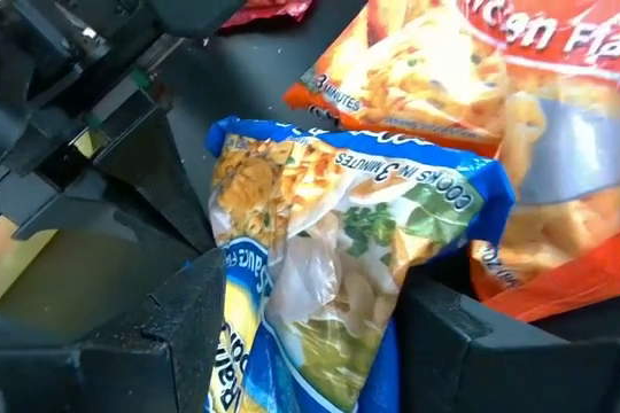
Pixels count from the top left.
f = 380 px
Q1. Which way, up or down in the wrist camera picture, should the jaws move so they point straight at the orange packet at (474, 103)?
[A] down
[B] up
A1. [B]

Q2. what's the side-to-side gap from the fingers to the orange packet at (474, 103)
[A] left: 47 mm
[B] right: 47 mm
A2. [B]

Q3. Along the approach vector, what's the offset from the TCP to the orange packet at (474, 103)?
A3. 9 mm

Q4. For the fingers to point straight at the blue-and-yellow ramen packet at (331, 248), how much horizontal and vertical travel is needed?
A4. right: 5 mm; up: 15 mm

